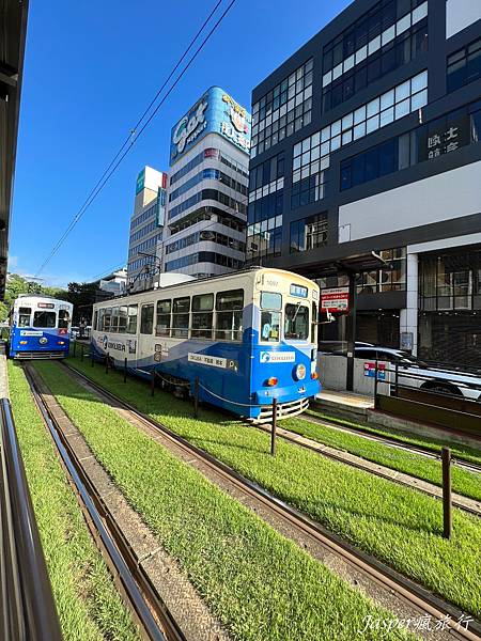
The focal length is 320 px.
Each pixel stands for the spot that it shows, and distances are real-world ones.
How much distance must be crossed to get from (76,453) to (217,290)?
435 cm

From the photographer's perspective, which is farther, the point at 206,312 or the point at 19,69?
the point at 206,312

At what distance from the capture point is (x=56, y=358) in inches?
701

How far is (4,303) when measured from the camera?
5122 centimetres

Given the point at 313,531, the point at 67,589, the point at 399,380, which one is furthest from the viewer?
the point at 399,380

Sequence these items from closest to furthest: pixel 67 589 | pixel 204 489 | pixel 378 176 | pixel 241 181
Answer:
pixel 67 589 < pixel 204 489 < pixel 378 176 < pixel 241 181

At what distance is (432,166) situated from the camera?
19.8 m

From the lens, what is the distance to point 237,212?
162 feet

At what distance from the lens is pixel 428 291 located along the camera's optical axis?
20.8m

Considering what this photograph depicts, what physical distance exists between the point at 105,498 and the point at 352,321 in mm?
9659

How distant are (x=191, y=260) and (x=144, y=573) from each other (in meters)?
46.8

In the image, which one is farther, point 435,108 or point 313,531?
point 435,108

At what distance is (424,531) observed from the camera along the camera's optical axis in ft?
11.6

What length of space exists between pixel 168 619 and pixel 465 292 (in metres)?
22.6

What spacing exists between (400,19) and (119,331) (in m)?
28.6

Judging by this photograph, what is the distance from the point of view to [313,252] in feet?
88.6

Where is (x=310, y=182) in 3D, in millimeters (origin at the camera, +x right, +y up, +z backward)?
(6070, 12001, -28062)

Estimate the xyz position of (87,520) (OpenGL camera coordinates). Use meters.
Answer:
(-1.69, -2.20, -3.56)

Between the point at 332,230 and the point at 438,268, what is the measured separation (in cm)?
805

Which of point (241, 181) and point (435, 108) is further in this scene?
point (241, 181)

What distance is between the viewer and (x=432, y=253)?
1984cm

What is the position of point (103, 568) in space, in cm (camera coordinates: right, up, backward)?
(-121, -220, -286)

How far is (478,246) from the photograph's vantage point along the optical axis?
1772 cm
